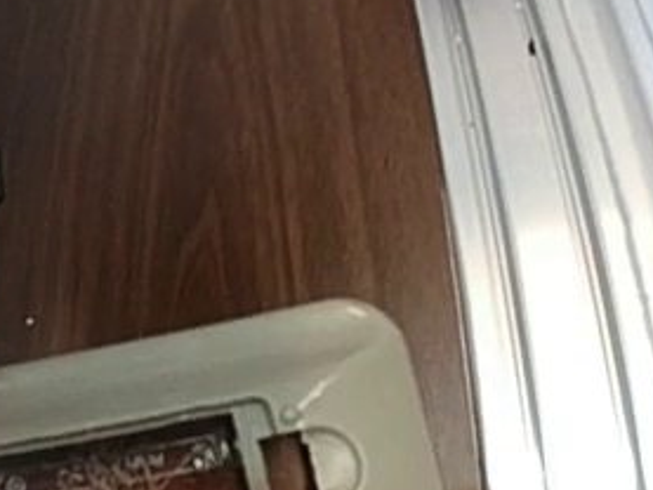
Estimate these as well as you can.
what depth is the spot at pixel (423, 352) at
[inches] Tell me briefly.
From the lens, the spot at pixel (423, 352) is about 9.8 inches away.
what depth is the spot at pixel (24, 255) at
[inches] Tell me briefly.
From the lens, the spot at pixel (24, 255) is about 11.4 inches away.
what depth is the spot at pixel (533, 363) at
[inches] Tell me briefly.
From the lens, the spot at pixel (533, 363) is about 9.4 inches away.
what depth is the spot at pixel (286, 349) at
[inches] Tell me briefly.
From the lens, the spot at pixel (286, 349) is about 4.5 inches away.
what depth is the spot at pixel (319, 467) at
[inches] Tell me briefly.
From the lens, the spot at pixel (319, 467) is about 4.3 inches away.
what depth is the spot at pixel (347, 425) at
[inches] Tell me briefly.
From the lens, the spot at pixel (347, 425) is about 4.3 inches away.
